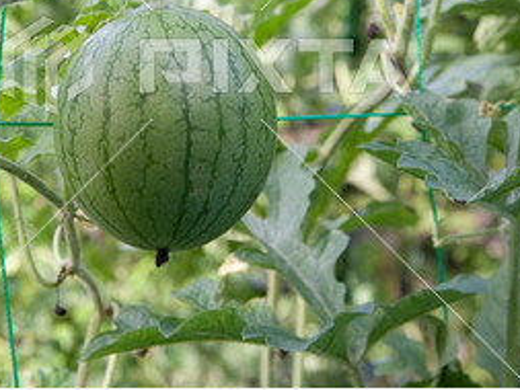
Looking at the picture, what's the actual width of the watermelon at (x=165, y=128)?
It measures about 3.8 in.
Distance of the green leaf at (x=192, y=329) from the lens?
It's roughly 28.9 in from the lens.
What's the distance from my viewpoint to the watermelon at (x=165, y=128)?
Its depth is about 25.5 in.
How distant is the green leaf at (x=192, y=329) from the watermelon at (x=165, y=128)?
They're about 5.3 in apart.
